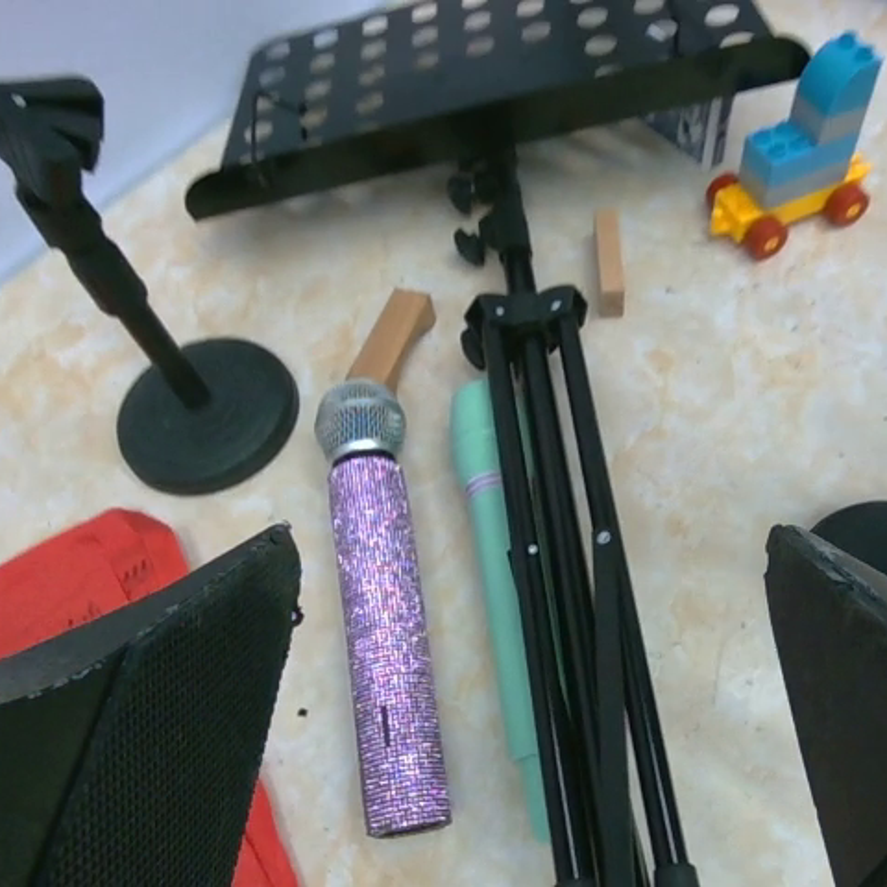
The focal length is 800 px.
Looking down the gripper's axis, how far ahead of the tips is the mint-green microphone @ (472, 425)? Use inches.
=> Roughly 7.9 in
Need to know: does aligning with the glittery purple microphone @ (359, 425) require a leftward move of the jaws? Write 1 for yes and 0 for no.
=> 1
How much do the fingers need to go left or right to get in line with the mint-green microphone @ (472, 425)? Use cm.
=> 3.2 cm to the left
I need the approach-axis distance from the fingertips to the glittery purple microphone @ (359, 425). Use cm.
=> Roughly 20.3 cm
